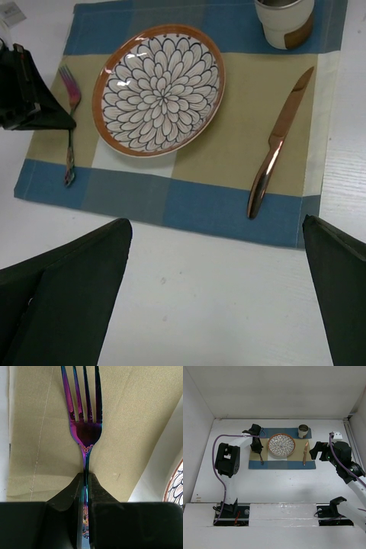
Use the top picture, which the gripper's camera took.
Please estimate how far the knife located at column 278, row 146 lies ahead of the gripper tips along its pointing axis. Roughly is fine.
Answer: About 202 mm.
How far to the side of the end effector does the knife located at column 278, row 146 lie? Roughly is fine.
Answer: 72 mm right.
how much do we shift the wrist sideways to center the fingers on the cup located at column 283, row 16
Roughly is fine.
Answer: 74 mm right.
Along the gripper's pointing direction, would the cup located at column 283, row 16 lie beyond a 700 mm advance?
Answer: Nope.
